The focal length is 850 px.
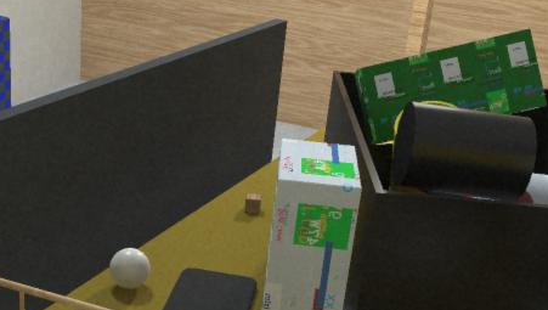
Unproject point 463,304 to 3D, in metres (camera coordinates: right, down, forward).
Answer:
(0.155, 0.123, 0.710)

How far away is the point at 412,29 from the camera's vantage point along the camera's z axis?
2928 millimetres

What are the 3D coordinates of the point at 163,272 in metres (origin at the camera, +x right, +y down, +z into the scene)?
(-0.113, 0.121, 0.867)

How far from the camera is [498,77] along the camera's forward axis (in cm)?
95.0

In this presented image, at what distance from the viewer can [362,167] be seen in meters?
0.751

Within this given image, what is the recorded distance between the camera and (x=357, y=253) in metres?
0.732

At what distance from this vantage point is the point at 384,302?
0.708 m

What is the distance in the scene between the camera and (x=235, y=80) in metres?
1.258

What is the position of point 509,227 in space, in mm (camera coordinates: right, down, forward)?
(184, 58, 688)

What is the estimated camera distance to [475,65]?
0.950 m

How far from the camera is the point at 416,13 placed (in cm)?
290.9

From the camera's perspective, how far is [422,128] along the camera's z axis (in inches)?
28.74
